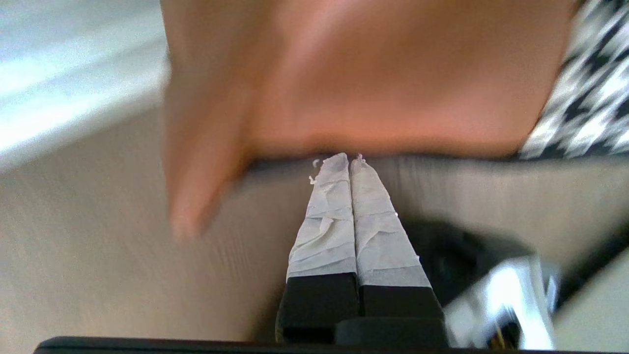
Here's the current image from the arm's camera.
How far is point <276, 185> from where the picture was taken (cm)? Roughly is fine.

About 49 centimeters.

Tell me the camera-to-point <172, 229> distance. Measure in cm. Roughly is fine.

44 centimeters from the camera.

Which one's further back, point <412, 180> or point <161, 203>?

Point <412, 180> is further away.

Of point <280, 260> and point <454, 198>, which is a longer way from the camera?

Point <454, 198> sits farther back.

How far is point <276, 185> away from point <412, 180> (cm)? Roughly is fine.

It comes to 29 centimeters.

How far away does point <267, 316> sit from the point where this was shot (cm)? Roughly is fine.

Estimated at 56 centimeters.

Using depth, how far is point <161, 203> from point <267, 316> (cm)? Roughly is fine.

It comes to 28 centimeters.

